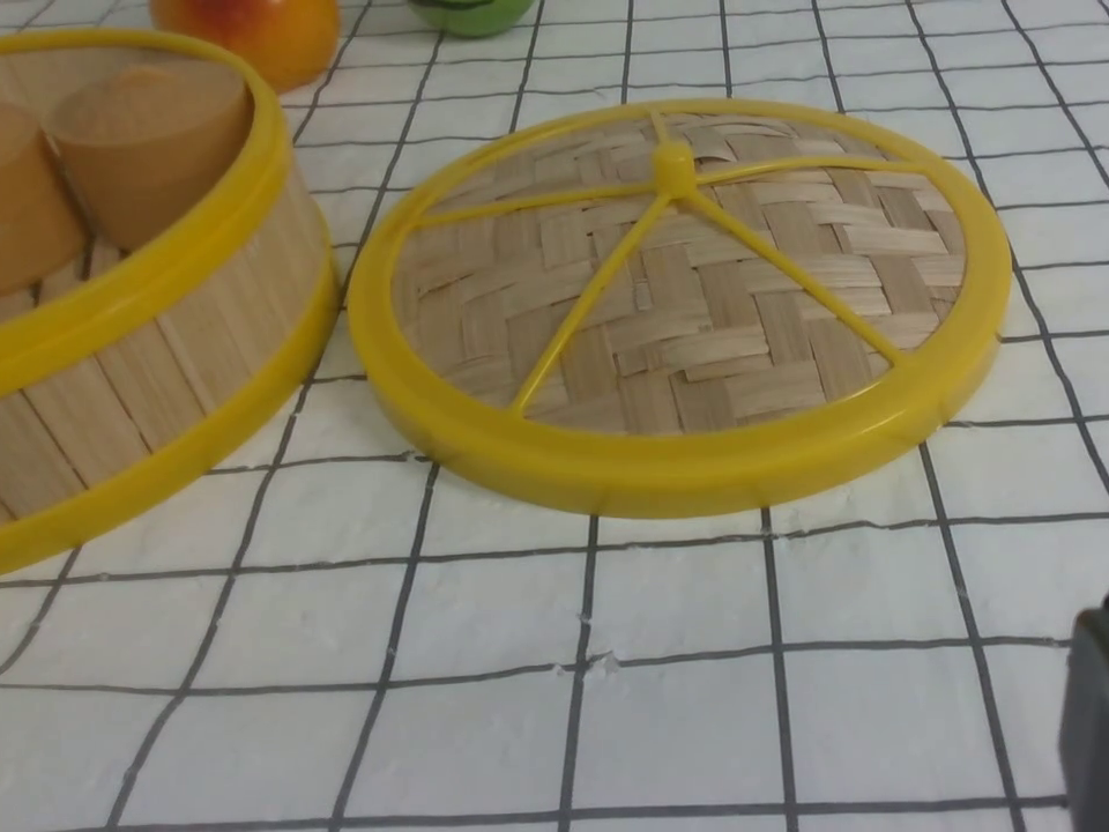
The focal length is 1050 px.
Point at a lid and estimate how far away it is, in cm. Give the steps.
Pixel: (677, 296)
Endpoints: (349, 308), (1007, 308)
Size in the image = 1007 - 349 = 658 px
Actual size ≈ 21.1 cm
Depth = focal length * actual size / size in the image = 1050 * 21.1 / 658 = 33.7 cm
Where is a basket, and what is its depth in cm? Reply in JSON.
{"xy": [140, 348], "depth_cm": 28.7}
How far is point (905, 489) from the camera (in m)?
0.295
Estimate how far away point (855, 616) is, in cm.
26.3
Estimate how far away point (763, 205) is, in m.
0.351
